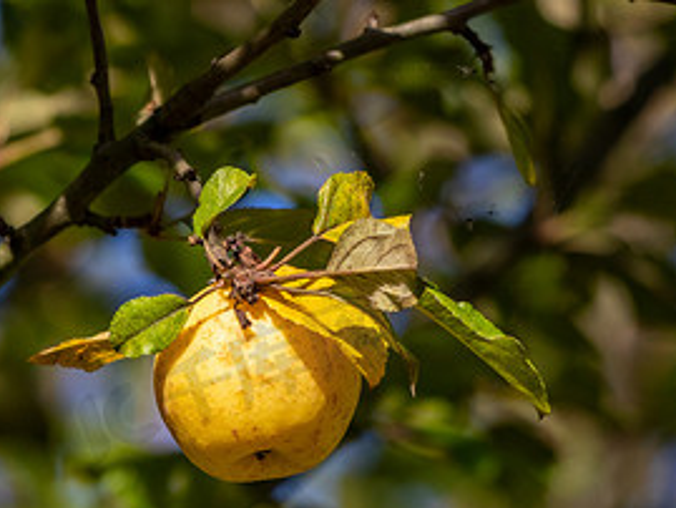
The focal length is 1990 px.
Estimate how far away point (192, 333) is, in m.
0.655
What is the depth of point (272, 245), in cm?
67.8
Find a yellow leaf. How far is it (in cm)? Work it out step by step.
Location: (332, 320)
Endpoints: (280, 272), (385, 363)
Apparent size = √((385 − 280)² + (363 − 272)²) = 139 px
True size ≈ 4.4 cm
Distance = focal length × true size / apparent size = 1990 × 4.4 / 139 = 63.0 cm
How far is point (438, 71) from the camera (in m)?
0.928
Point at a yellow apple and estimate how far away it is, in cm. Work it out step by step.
Location: (255, 391)
Endpoints: (159, 355), (345, 426)
Apparent size = √((345 − 159)² + (426 − 355)²) = 199 px
True size ≈ 6.5 cm
Distance = focal length × true size / apparent size = 1990 × 6.5 / 199 = 65.0 cm
